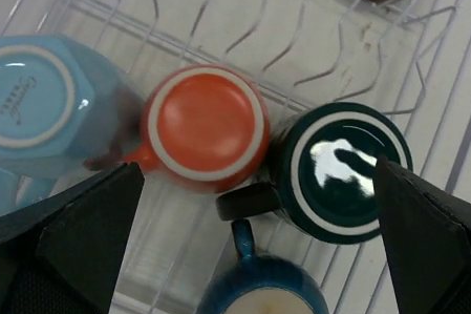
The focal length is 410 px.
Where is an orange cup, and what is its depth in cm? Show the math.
Pixel: (204, 122)
Endpoints: (183, 183), (228, 69)
Size in the image = sqrt((228 - 183)^2 + (183 - 69)^2) = 123 px
Actual size ≈ 6.1 cm
Distance from the camera = focal length * actual size / size in the image = 410 * 6.1 / 123 = 20.3 cm
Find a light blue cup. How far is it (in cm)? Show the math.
Pixel: (43, 104)
Endpoints: (22, 36), (70, 170)
Size in the image = sqrt((70 - 22)^2 + (170 - 36)^2) = 142 px
Actual size ≈ 6.7 cm
Distance from the camera = focal length * actual size / size in the image = 410 * 6.7 / 142 = 19.3 cm
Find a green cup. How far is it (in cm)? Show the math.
Pixel: (316, 172)
Endpoints: (304, 232), (331, 103)
Size in the image = sqrt((331 - 304)^2 + (232 - 103)^2) = 132 px
Actual size ≈ 7.3 cm
Distance from the camera = focal length * actual size / size in the image = 410 * 7.3 / 132 = 22.7 cm
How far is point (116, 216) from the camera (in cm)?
13.2
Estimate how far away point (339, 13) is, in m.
0.35
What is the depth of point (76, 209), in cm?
10.9
